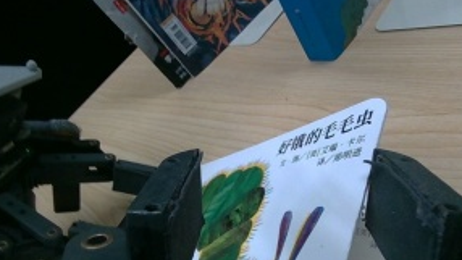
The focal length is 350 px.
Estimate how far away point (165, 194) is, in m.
0.073
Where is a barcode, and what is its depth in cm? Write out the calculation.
Position in the image: (172, 26)
Edges: (167, 20), (191, 49)
Apparent size = √((191 − 167)² + (49 − 20)²) = 38 px
Real size ≈ 3.9 cm
Depth = focal length × real size ÷ apparent size = 350 × 3.9 ÷ 38 = 35.9 cm
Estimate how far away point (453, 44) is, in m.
0.224
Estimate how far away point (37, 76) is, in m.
0.212
